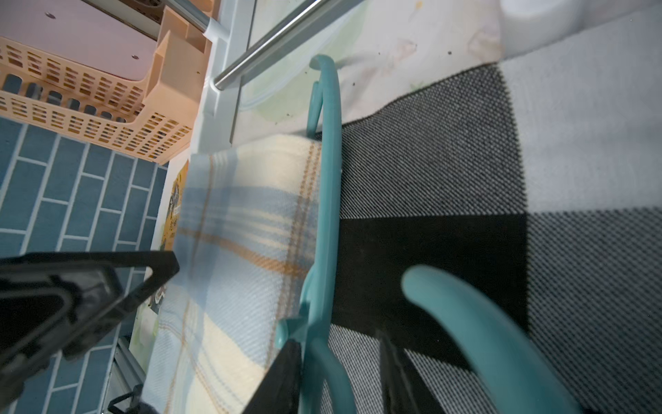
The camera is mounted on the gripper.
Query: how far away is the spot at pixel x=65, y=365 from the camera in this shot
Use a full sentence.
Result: The z-distance from the camera to the spot at pixel x=65, y=365 is 47.5 cm.
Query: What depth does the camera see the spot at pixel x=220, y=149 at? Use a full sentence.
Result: From where the picture was taken, the spot at pixel x=220, y=149 is about 33.5 cm away.
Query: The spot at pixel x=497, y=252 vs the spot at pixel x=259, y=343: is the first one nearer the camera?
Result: Yes.
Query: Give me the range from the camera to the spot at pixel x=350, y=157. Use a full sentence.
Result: Looking through the camera, the spot at pixel x=350, y=157 is about 18.5 cm away.
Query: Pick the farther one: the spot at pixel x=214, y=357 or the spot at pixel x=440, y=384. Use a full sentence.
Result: Between the spot at pixel x=440, y=384 and the spot at pixel x=214, y=357, the one that lies farther from the camera is the spot at pixel x=214, y=357.
